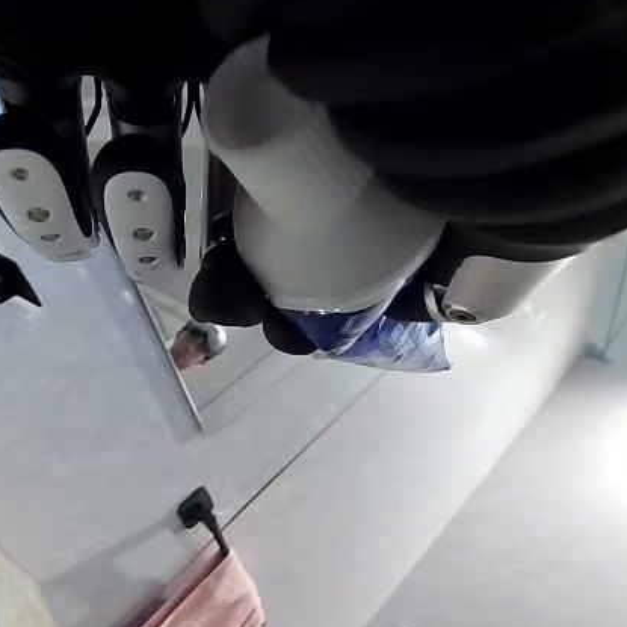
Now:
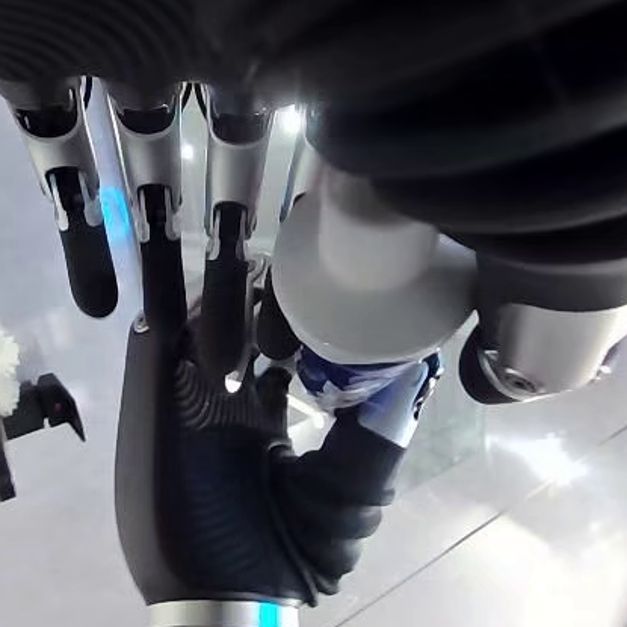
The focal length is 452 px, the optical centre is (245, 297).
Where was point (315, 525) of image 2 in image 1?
hidden
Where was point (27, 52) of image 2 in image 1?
on the gripper
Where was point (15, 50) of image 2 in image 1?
on the gripper
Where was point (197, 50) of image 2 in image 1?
on the gripper
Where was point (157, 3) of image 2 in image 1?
on the gripper
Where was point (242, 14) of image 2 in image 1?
on the gripper
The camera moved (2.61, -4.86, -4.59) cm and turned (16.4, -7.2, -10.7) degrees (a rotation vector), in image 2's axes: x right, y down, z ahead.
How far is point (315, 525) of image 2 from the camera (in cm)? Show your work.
Same point in image 1: hidden, so can't triangulate
Estimated depth ≈ 13.8 cm
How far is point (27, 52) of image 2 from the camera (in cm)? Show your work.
Same point in image 1: it moves with the camera, so can't triangulate
Estimated depth ≈ 6.3 cm
